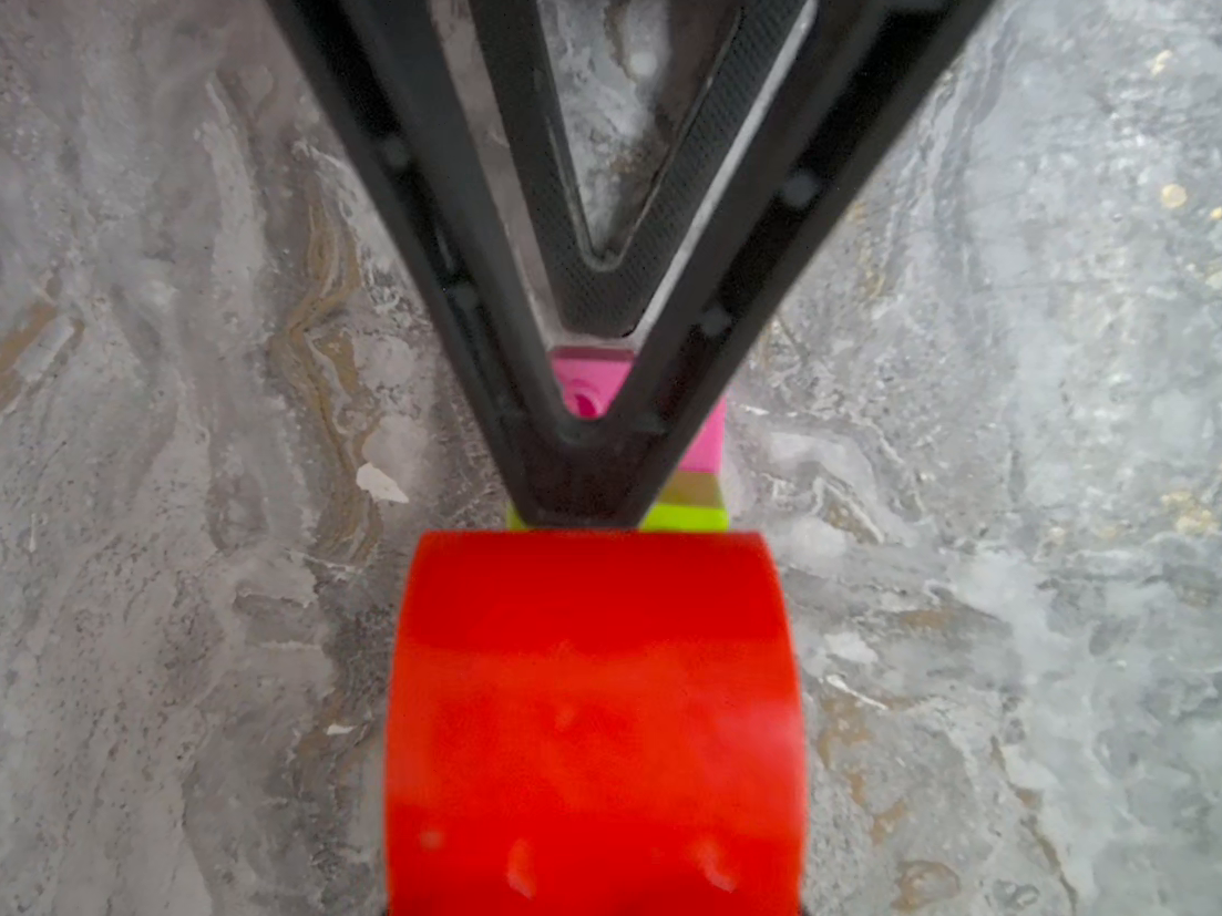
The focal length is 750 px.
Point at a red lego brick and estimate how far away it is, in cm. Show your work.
Pixel: (596, 738)
Endpoints: (386, 809), (804, 809)
Size in pixels = 804 - 386 = 418 px
Physical size ~ 3.4 cm
Depth = focal length * physical size / size in pixels = 750 * 3.4 / 418 = 6.1 cm
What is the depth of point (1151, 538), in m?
0.153
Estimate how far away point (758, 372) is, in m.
0.157
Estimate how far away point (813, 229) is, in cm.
7.9
